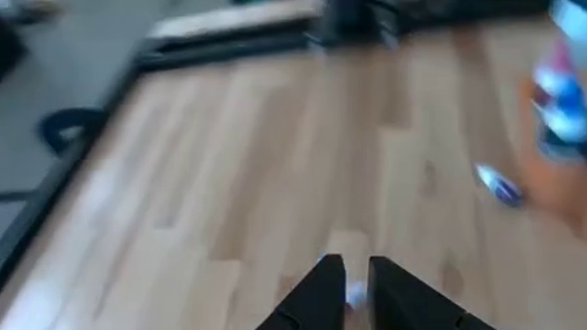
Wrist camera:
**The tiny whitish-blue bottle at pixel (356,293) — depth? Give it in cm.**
approx. 35.5 centimetres

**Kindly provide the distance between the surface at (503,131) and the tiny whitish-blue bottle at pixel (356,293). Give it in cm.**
approx. 24.0 centimetres

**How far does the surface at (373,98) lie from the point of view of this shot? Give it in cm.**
approx. 55.6 centimetres

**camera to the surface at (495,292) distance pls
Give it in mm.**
approx. 333 millimetres

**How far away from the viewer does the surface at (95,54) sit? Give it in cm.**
approx. 302.4 centimetres

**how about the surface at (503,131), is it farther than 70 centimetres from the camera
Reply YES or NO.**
NO

